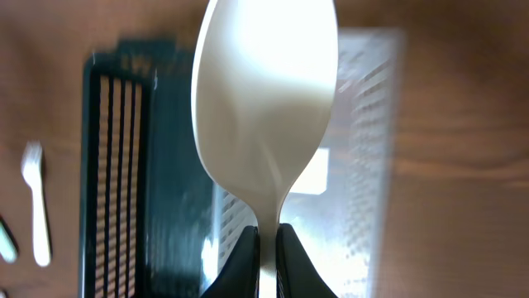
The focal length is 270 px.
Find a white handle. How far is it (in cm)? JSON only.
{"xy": [41, 240], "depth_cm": 35.5}
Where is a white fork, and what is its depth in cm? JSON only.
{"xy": [31, 158], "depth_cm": 34.7}
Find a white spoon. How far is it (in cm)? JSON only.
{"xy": [265, 66], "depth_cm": 11.3}
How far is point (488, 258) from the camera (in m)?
0.261
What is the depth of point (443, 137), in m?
0.263
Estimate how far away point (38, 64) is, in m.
0.347
